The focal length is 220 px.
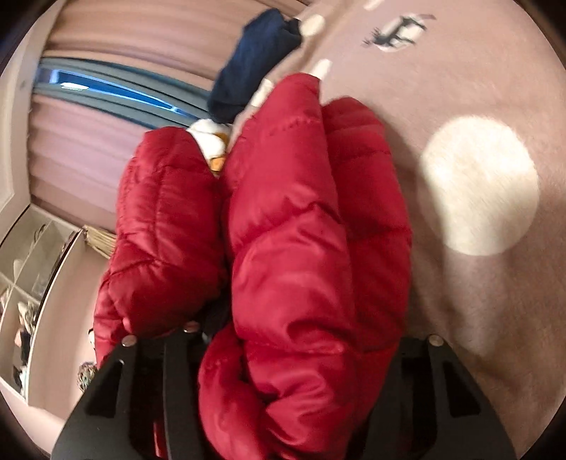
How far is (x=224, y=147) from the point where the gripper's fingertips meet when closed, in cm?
40.5

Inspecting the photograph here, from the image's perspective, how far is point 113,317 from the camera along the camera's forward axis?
7.0 cm

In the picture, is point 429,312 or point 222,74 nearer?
point 429,312

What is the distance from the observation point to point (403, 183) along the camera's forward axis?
117 millimetres

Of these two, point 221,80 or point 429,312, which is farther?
point 221,80

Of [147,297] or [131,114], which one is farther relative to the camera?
[131,114]

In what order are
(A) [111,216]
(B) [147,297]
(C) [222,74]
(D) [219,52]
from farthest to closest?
(A) [111,216], (D) [219,52], (C) [222,74], (B) [147,297]

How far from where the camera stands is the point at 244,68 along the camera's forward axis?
1.233 feet

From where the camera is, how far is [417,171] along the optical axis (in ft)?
0.359

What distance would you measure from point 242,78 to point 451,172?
471 mm

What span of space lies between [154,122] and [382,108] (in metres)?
1.329

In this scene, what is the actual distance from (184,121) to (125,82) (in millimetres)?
496

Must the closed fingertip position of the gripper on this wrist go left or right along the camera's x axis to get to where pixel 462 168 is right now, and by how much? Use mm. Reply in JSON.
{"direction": "right", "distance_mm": 92}

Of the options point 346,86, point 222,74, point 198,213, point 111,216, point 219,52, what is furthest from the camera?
point 111,216

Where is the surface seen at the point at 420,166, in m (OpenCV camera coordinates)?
(0.082, -0.039, 0.108)

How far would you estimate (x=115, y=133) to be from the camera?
98.4 cm

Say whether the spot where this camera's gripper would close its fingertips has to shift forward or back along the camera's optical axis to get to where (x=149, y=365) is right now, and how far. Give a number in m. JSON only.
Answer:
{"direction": "back", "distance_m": 0.069}

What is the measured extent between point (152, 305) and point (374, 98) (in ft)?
0.750

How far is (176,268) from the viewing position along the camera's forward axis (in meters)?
0.085

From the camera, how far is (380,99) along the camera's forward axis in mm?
155

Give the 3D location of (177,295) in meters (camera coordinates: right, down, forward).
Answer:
(-0.046, 0.028, 0.084)

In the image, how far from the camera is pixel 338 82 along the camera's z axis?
0.236 metres

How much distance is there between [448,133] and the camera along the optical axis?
0.091 meters

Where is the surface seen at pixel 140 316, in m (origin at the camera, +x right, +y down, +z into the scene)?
(-0.062, 0.037, 0.074)

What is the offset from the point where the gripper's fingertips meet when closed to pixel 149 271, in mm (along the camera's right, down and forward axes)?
(-59, -19, -49)

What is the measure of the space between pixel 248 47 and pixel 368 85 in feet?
1.198

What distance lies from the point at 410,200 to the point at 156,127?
139.1 cm
